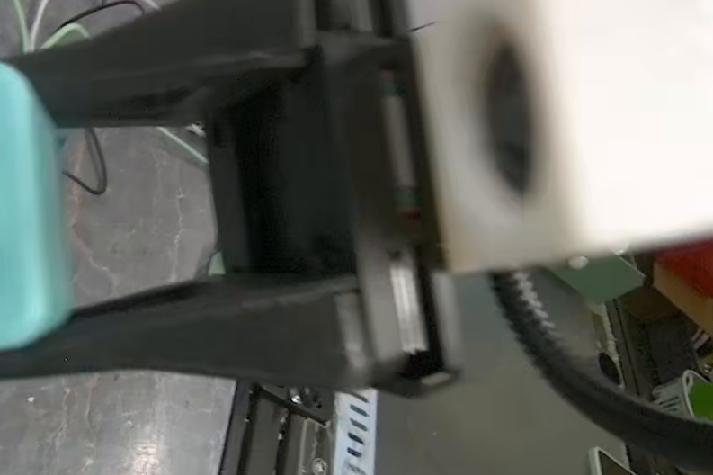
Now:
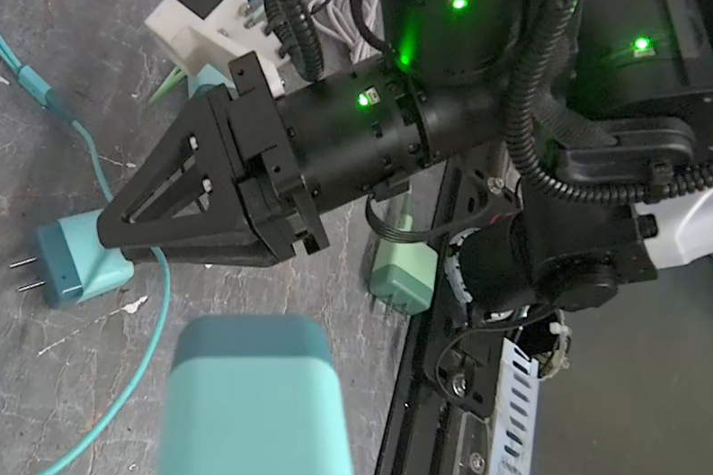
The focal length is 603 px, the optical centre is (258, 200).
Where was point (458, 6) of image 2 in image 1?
moved
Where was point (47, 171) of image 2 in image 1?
out of view
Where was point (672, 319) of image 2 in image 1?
[497, 313]
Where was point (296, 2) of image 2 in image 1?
moved
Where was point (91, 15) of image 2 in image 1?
out of view
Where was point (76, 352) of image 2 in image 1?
out of view
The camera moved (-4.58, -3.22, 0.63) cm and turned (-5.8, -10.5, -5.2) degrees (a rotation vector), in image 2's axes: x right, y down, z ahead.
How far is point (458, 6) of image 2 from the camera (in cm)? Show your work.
Same point in image 1: it moved, so can't triangulate
Estimated depth ≈ 20.4 cm
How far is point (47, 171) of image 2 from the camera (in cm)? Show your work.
Same point in image 1: out of view, so can't triangulate
Estimated depth ≈ 35.7 cm
